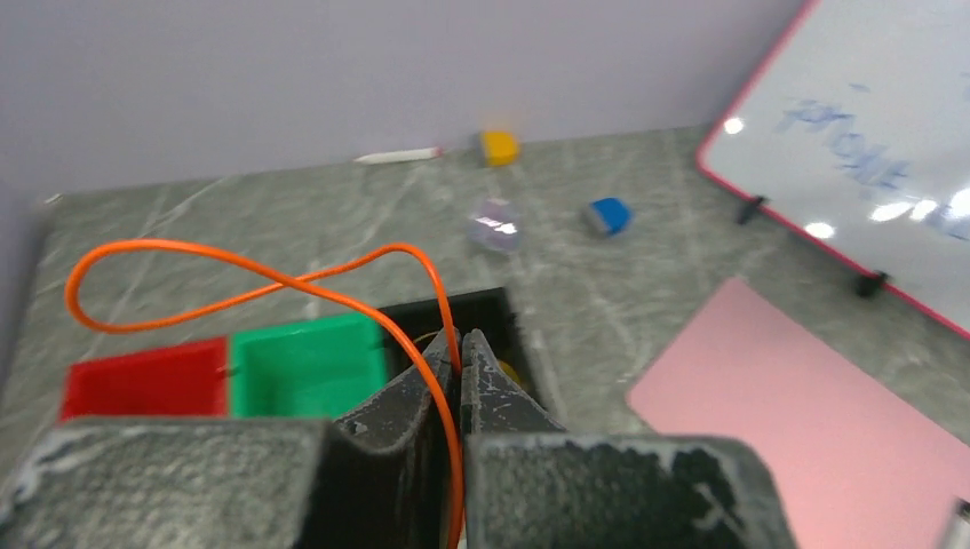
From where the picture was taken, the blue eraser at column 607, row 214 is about 22.9 inches away.
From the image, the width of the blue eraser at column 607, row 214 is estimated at 1.9 inches.
